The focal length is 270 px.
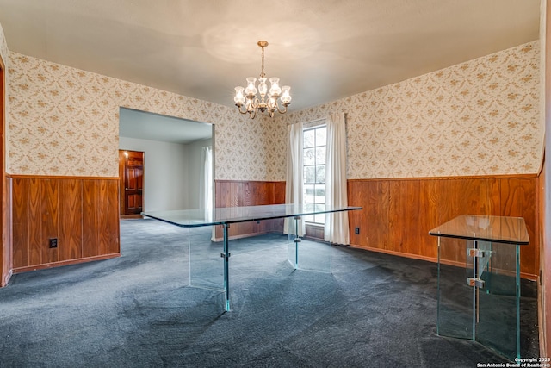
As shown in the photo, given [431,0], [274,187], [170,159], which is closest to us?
[431,0]

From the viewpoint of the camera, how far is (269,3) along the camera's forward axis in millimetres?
2164

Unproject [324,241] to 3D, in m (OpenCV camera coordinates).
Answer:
(0.83, 0.99, 4.68)

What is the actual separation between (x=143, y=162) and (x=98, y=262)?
556 cm

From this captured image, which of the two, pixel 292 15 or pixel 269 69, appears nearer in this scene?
pixel 292 15

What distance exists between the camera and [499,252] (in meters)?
2.09

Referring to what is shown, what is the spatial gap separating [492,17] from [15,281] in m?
5.09

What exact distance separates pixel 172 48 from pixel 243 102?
94cm

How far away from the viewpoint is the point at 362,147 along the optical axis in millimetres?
4262

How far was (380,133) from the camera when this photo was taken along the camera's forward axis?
404cm

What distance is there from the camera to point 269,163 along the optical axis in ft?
18.4

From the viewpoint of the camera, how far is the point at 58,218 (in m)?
3.28

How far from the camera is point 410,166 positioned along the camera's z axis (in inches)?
148

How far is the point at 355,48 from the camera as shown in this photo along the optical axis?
2.87 meters

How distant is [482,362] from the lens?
150 centimetres

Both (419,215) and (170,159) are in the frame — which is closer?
(419,215)

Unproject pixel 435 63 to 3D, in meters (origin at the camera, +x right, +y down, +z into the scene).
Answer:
(1.89, -1.43, 3.25)

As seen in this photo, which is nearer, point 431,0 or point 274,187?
point 431,0

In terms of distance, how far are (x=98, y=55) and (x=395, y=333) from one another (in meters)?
3.82

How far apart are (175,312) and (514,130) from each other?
3.76 meters

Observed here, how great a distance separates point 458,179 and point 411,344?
2.38 m

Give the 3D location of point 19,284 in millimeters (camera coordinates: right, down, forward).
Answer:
(-2475, 973, 2645)

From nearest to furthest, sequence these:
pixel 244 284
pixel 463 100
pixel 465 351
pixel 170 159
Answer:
pixel 465 351
pixel 244 284
pixel 463 100
pixel 170 159
